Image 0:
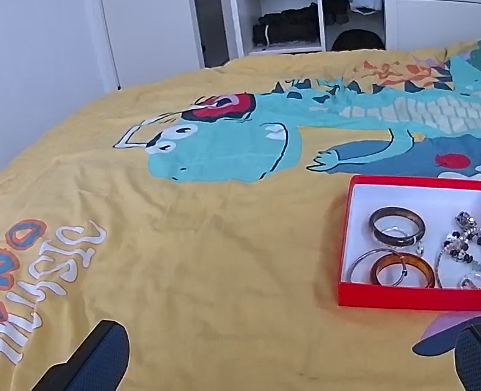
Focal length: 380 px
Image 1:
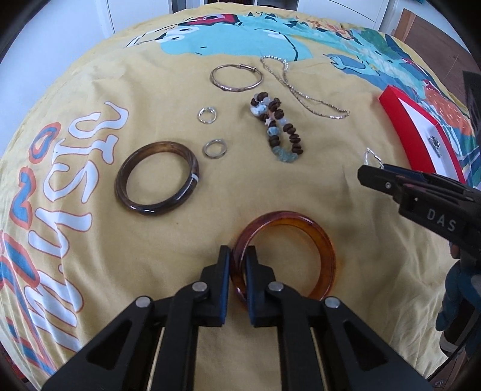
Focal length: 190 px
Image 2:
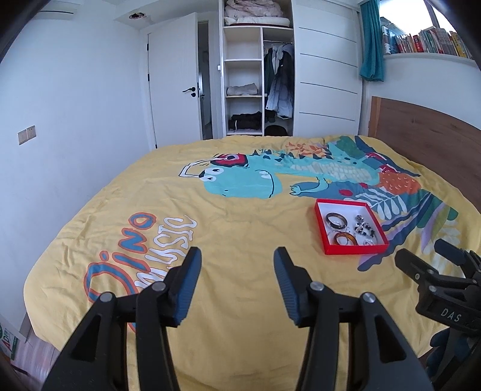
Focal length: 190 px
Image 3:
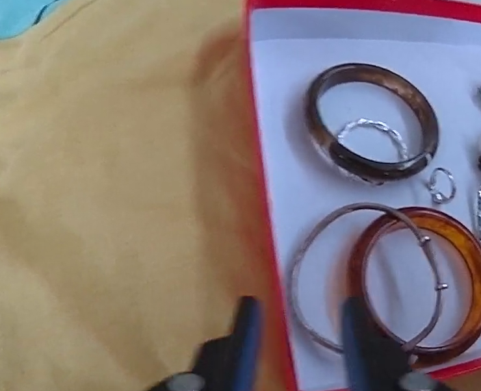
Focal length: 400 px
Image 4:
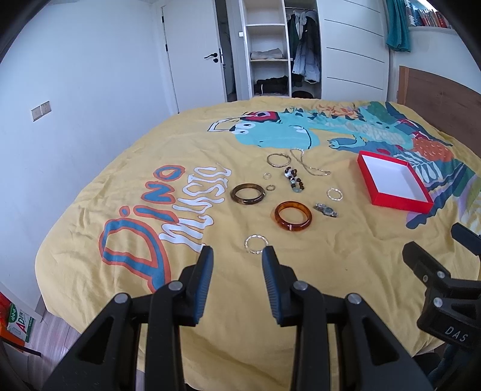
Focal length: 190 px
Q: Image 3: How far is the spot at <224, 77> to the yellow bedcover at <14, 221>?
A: 14 cm
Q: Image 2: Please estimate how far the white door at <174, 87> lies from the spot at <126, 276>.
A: 209 cm
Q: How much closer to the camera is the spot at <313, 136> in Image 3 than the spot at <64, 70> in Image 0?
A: 197 cm
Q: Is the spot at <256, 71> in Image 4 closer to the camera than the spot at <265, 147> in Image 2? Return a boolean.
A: false
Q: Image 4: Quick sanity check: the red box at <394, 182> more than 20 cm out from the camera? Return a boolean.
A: true
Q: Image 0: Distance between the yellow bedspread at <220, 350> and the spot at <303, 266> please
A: 15 cm
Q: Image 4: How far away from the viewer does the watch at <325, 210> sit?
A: 36 cm
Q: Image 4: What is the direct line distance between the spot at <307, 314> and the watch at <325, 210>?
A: 34 cm
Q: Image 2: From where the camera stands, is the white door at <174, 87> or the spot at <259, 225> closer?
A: the spot at <259, 225>
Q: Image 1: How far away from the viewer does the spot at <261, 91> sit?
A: 20 cm
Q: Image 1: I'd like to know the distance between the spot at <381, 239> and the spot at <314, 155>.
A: 10 cm
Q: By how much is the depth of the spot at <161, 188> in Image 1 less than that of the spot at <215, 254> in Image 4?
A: 15 cm
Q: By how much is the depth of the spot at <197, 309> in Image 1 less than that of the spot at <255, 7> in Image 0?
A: 174 cm
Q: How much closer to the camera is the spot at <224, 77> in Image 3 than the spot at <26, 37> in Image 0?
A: 159 cm
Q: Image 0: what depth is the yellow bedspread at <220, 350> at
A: 37 cm
